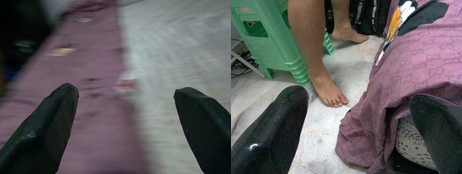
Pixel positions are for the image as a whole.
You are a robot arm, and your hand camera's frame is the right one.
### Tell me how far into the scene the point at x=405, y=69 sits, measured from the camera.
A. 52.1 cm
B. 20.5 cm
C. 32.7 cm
B. 20.5 cm

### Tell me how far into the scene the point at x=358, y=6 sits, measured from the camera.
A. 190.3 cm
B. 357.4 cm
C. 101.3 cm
C. 101.3 cm

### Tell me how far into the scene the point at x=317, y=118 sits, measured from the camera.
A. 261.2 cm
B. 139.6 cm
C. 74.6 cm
C. 74.6 cm

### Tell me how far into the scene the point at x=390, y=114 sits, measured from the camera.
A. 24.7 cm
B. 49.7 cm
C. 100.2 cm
A. 24.7 cm

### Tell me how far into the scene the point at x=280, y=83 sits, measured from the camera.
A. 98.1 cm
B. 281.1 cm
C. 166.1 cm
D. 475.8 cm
A. 98.1 cm

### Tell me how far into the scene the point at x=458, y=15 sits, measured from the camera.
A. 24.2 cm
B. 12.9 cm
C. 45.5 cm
A. 24.2 cm

